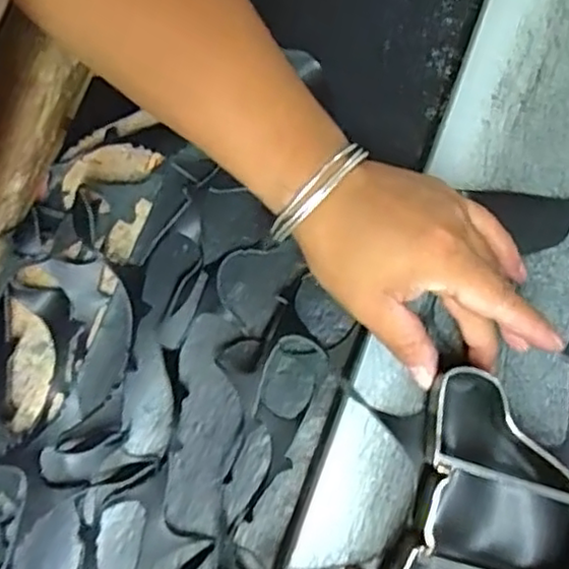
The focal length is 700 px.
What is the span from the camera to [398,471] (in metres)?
0.368

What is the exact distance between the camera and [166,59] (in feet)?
1.081

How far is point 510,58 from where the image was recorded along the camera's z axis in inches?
15.41

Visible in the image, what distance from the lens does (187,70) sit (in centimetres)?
33.0

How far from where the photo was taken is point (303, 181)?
1.100ft

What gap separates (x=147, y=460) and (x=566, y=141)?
11.69 inches

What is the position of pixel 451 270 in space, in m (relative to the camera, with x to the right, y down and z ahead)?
(0.078, -0.006, 0.318)

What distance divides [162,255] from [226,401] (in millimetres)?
91

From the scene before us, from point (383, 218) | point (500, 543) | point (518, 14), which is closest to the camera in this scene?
point (383, 218)

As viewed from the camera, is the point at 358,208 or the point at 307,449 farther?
the point at 307,449

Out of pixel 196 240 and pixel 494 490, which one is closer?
pixel 494 490

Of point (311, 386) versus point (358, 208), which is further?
point (311, 386)

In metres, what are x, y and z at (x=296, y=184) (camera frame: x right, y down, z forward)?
(0.006, -0.048, 0.334)

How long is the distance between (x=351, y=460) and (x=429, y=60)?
0.249 meters

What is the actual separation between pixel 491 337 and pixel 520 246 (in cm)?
6.2

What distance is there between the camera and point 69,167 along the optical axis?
1.310 ft

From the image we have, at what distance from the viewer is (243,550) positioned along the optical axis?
1.300 feet

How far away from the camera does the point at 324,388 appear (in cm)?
40.2

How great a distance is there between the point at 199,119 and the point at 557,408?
0.243 m

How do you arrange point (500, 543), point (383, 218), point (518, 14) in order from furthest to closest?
1. point (518, 14)
2. point (500, 543)
3. point (383, 218)

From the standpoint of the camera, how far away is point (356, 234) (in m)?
0.328

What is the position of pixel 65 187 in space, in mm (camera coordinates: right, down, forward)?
(-120, -55, 403)

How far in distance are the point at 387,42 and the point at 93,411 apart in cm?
27.5
